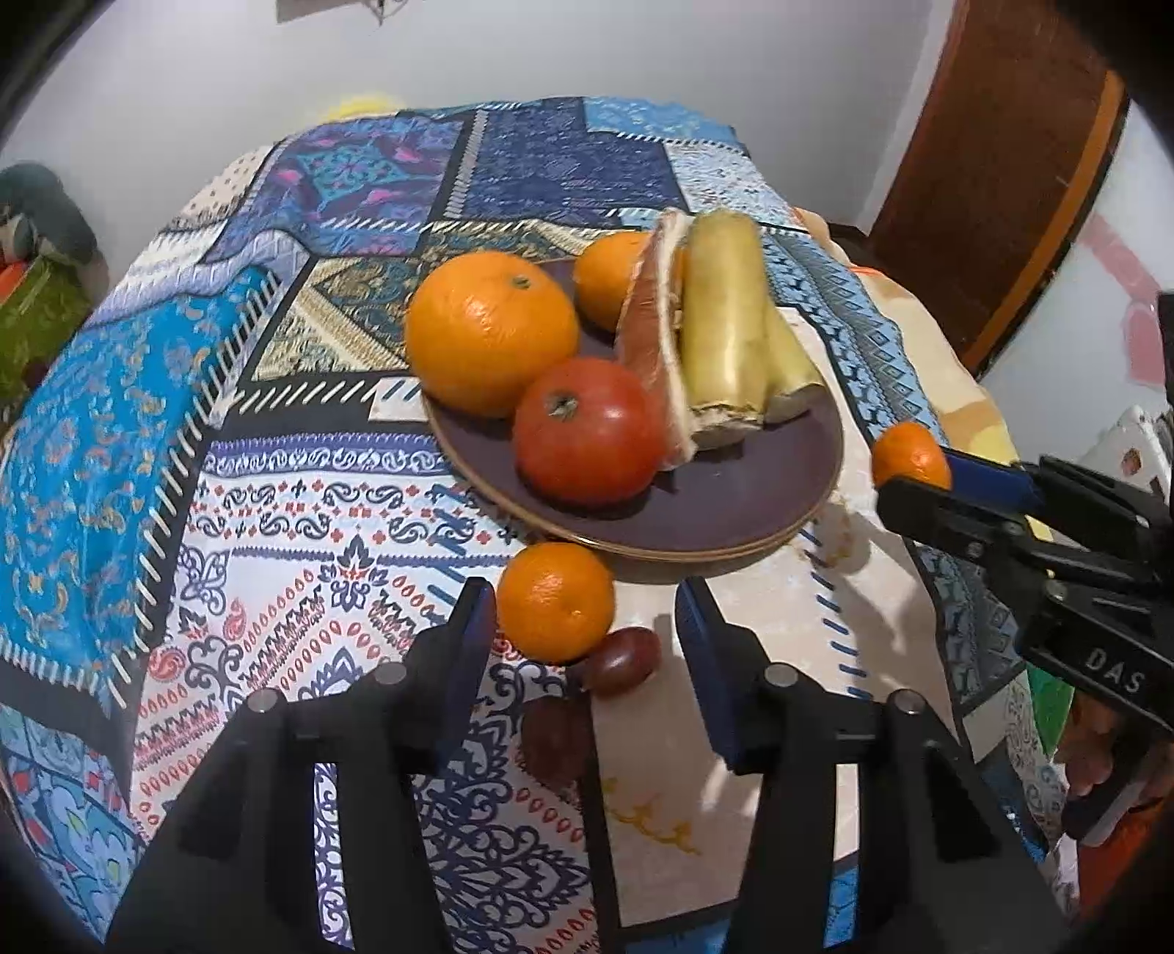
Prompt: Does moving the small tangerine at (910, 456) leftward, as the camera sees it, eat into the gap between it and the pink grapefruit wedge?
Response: yes

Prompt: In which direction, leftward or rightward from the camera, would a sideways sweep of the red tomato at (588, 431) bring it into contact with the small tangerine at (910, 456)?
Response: rightward

